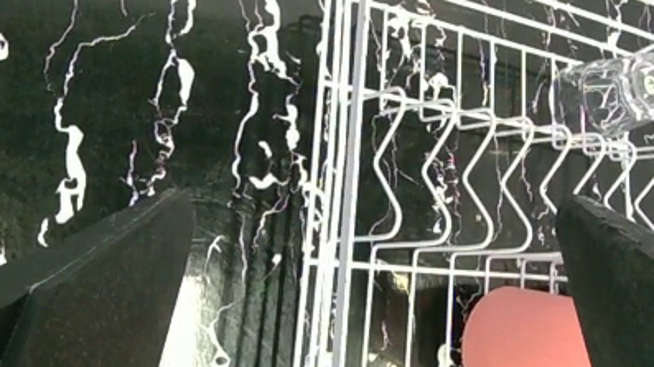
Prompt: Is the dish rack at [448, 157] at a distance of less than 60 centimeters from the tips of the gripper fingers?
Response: Yep.

